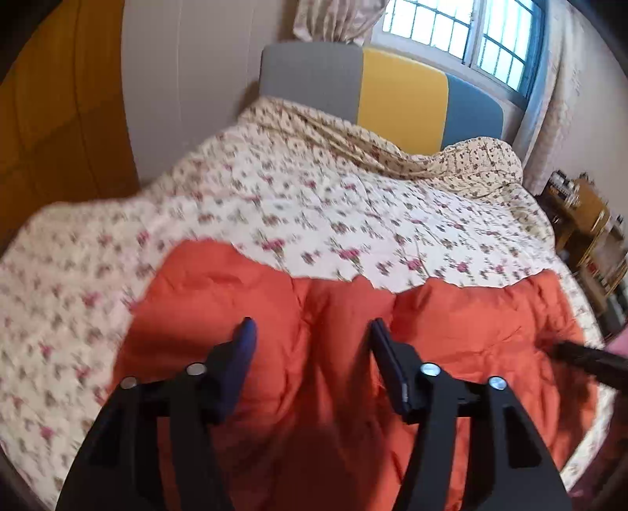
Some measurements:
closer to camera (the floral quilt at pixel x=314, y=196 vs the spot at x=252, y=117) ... floral quilt at pixel x=314, y=196
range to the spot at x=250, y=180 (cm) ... 50.9
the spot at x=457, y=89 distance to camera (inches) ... 28.0
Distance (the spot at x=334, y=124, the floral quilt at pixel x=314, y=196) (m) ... 0.425
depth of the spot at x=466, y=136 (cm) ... 81.0
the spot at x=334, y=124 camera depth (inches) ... 30.1
